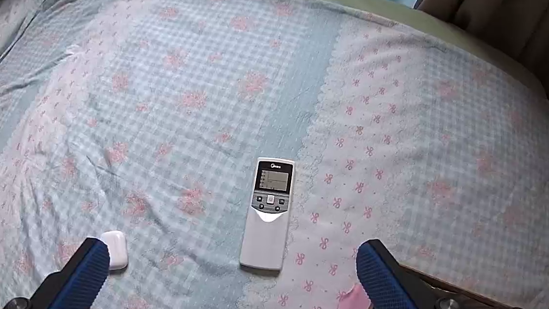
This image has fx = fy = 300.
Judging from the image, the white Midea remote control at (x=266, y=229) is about 15 cm long.
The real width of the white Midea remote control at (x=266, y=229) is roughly 6 cm.
